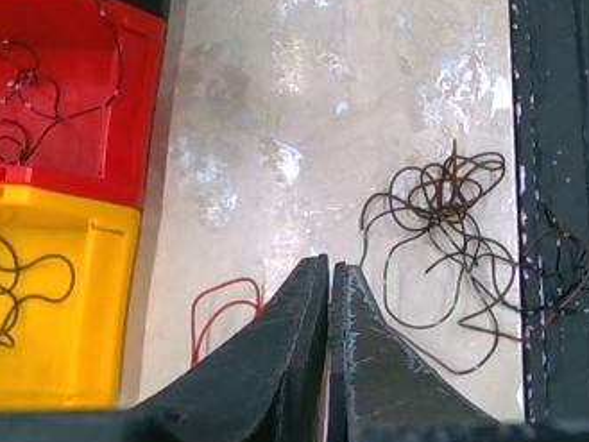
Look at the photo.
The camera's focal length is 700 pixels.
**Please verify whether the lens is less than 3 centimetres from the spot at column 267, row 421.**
No

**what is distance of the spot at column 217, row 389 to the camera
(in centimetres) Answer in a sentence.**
The spot at column 217, row 389 lies at roughly 8.5 centimetres from the camera.

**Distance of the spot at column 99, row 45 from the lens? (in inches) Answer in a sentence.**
The spot at column 99, row 45 has a depth from the camera of 18.1 inches.

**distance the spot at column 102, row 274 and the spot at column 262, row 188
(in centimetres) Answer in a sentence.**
distance from the spot at column 102, row 274 to the spot at column 262, row 188 is roughly 10.5 centimetres

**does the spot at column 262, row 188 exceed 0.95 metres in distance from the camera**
No

